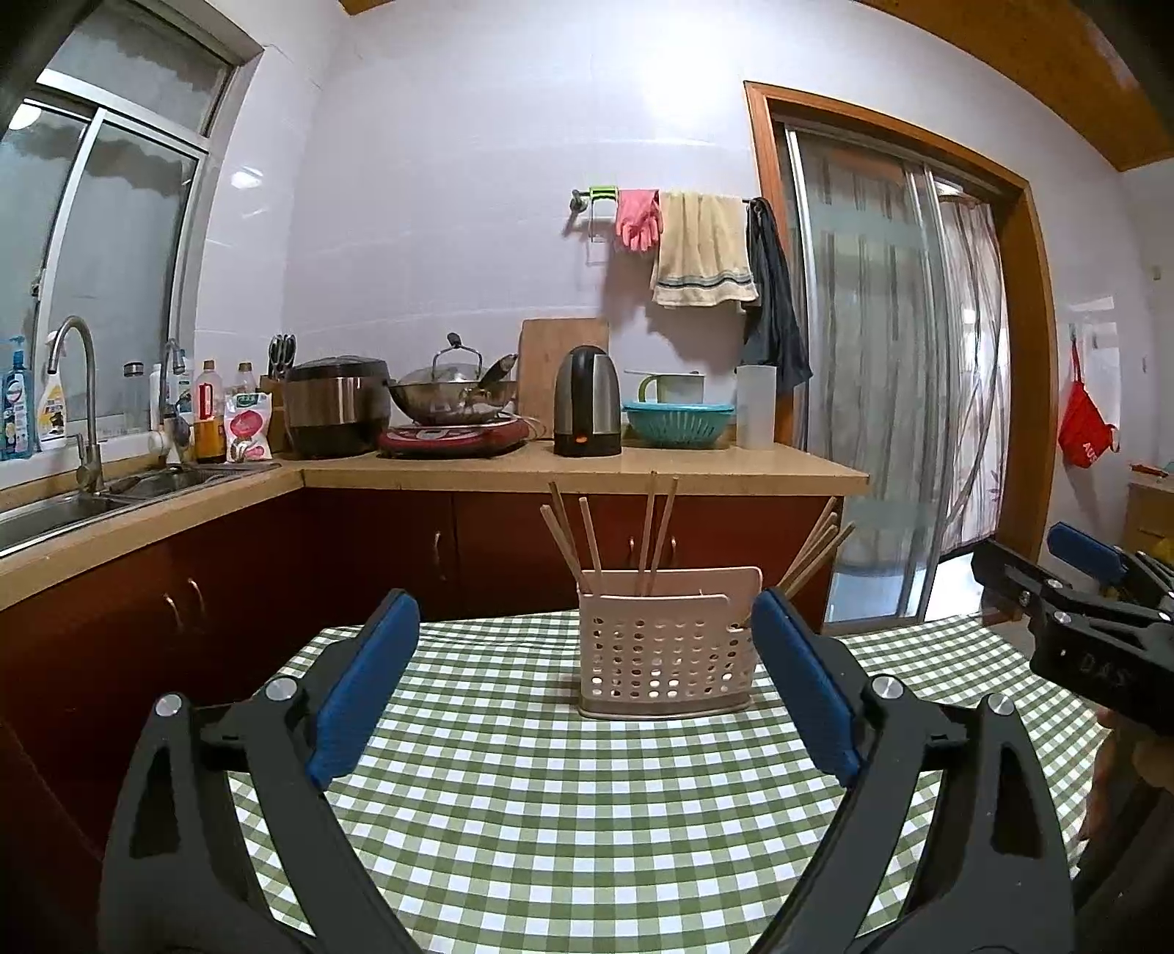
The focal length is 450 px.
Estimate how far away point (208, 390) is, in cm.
86.4
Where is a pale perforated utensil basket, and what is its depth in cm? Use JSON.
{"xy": [666, 654], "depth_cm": 40.0}
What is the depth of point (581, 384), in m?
0.901
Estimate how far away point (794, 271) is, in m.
1.328
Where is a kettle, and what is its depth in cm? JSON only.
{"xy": [585, 385], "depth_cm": 90.4}
